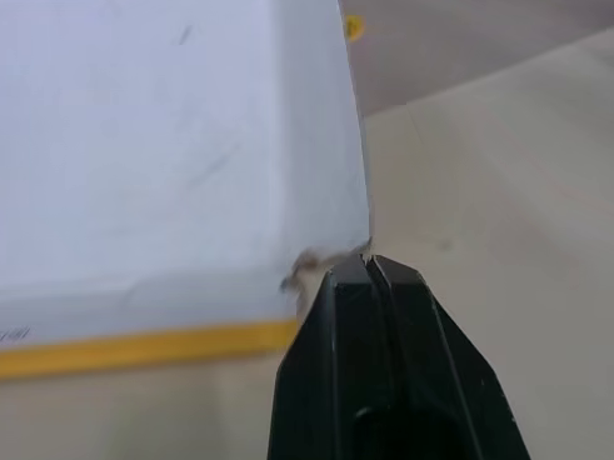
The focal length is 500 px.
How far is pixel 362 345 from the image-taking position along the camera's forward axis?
0.215 ft

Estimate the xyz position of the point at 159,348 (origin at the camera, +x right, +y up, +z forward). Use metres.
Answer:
(-0.038, -0.031, 0.128)

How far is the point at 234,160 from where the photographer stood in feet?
0.47

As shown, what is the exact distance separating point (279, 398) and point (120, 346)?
0.08 meters

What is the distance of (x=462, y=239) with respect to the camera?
5.99 inches

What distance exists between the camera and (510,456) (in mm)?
55

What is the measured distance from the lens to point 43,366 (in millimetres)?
130

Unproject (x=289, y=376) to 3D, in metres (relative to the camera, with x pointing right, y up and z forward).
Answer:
(-0.002, -0.020, 0.067)

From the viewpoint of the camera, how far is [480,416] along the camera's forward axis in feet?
0.19

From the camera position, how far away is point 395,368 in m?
0.06

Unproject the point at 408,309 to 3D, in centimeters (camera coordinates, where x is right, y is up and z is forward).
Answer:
(1.4, -1.1, 7.0)

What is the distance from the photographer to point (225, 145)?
0.15 metres

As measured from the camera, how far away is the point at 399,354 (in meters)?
0.06
